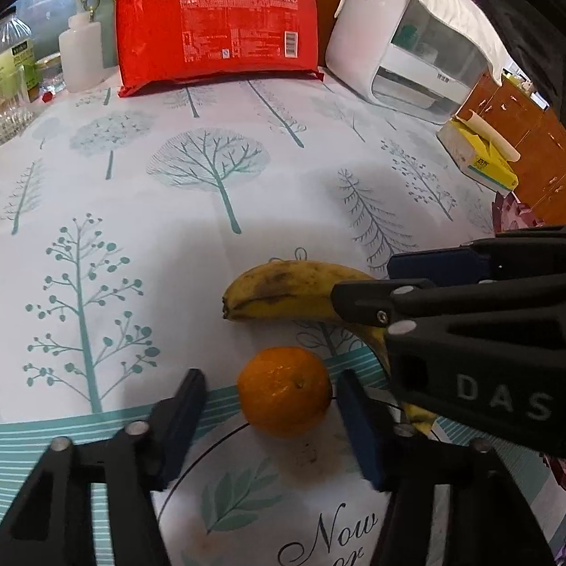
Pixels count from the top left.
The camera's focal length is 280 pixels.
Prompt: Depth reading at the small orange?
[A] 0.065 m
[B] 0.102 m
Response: B

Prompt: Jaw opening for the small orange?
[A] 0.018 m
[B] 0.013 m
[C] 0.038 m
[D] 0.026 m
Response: C

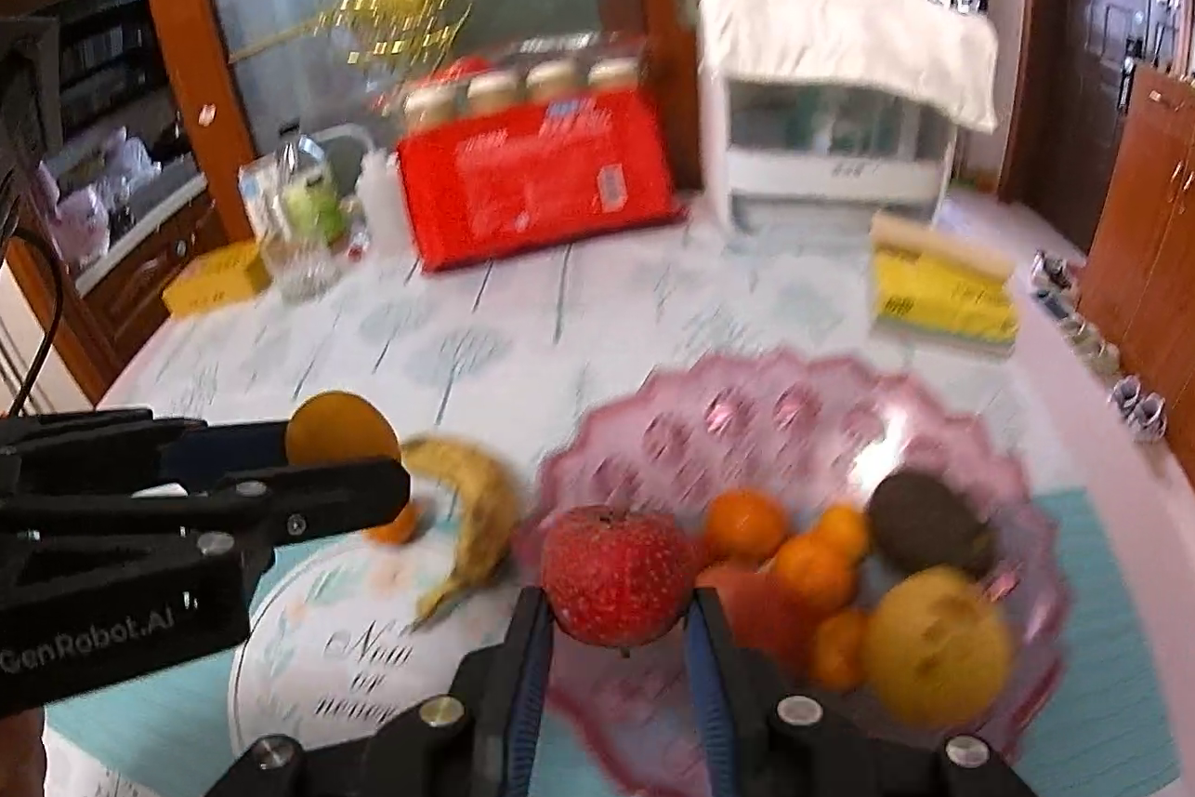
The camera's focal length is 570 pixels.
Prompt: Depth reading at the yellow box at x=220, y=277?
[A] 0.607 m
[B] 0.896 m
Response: A

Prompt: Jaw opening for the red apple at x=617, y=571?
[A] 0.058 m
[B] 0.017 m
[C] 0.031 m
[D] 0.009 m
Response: C

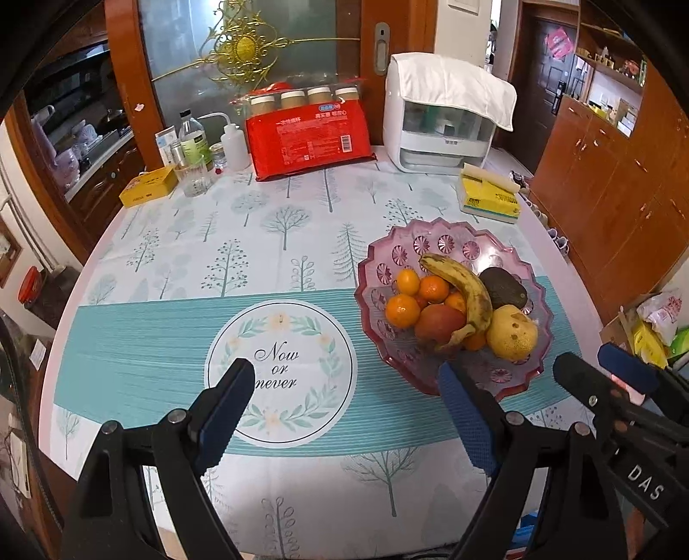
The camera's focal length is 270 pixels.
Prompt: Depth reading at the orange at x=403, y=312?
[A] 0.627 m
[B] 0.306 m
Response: B

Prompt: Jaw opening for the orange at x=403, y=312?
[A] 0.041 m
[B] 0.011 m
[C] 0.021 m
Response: A

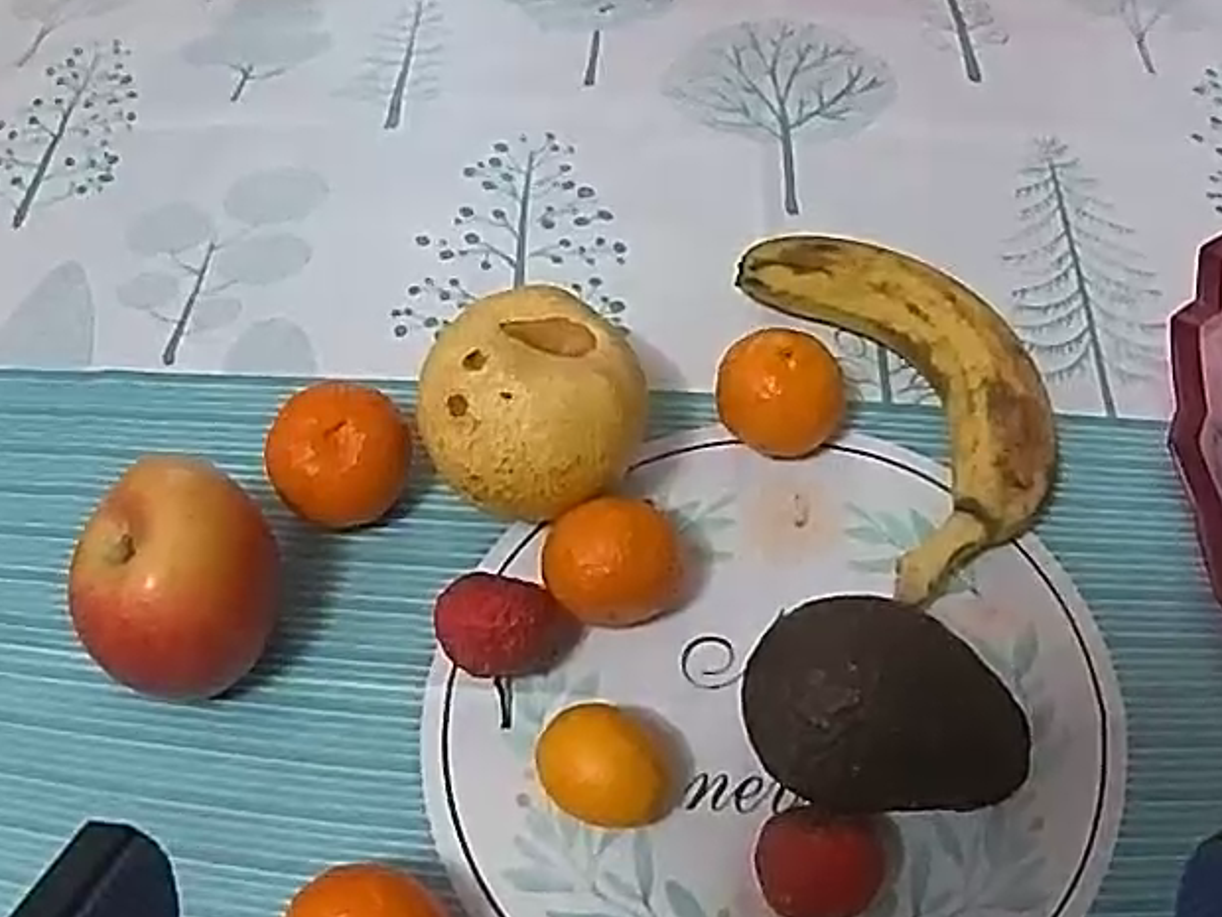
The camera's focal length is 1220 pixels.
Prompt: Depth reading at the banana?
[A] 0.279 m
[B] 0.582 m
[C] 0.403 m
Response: C

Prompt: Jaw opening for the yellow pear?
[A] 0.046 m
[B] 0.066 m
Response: B

